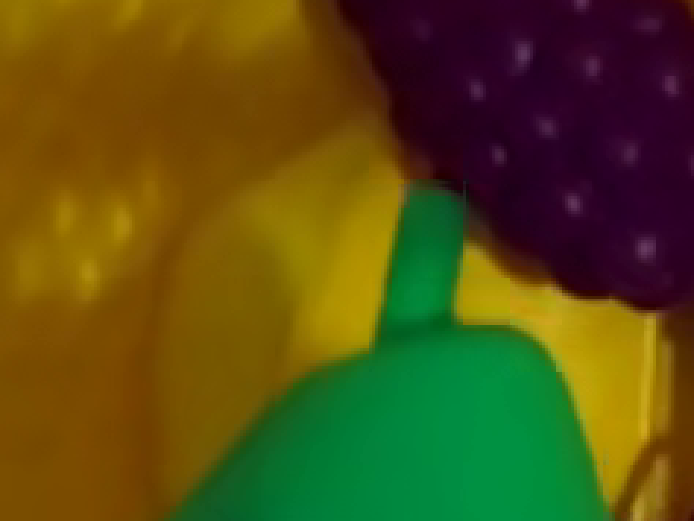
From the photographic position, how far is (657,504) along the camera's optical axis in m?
0.269

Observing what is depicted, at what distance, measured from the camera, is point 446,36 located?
0.239 meters

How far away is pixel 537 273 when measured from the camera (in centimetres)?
25.6

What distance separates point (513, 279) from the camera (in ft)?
0.881

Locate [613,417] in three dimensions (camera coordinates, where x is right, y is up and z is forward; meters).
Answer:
(0.065, -0.038, 0.270)

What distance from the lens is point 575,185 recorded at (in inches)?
9.38

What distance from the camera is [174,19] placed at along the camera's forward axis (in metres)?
0.238

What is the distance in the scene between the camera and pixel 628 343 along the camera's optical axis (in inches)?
10.63

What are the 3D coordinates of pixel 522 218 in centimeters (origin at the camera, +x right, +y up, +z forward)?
(3.8, 0.9, 24.2)

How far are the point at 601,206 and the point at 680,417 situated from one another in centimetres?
6.3

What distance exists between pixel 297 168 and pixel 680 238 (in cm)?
9.0

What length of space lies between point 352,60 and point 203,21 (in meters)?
0.036

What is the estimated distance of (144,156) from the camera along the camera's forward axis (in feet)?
0.821

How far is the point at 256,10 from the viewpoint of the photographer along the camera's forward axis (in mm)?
248

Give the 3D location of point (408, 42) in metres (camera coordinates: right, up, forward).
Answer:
(0.013, 0.047, 0.240)
